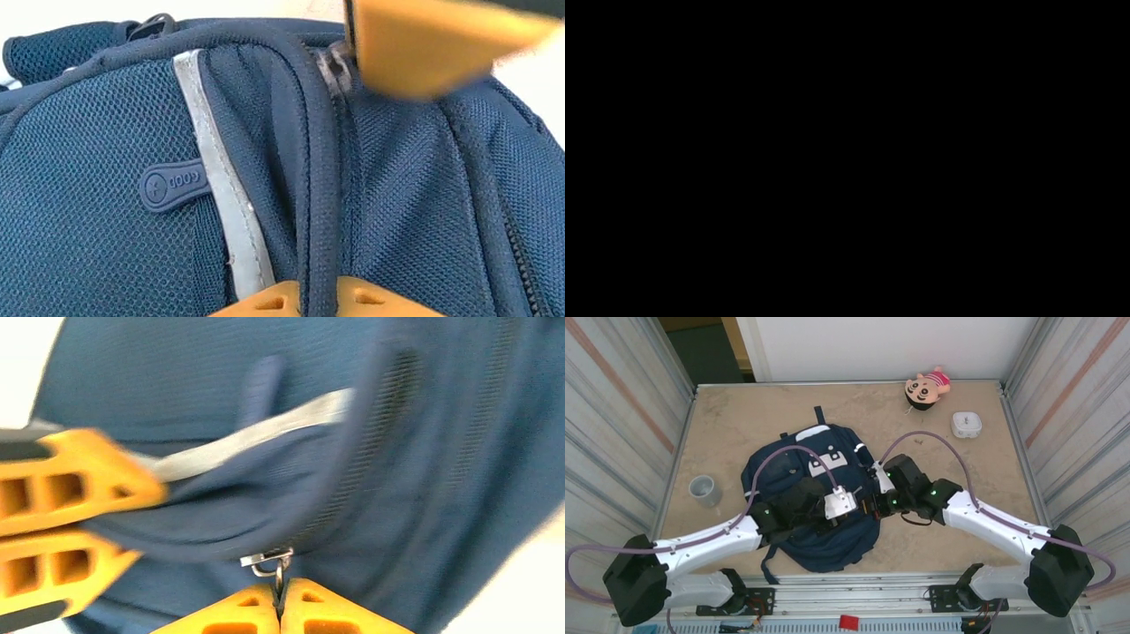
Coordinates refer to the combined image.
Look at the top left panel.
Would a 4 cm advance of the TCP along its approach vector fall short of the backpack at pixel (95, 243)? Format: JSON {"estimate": false}
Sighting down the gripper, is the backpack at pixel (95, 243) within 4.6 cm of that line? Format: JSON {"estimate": false}
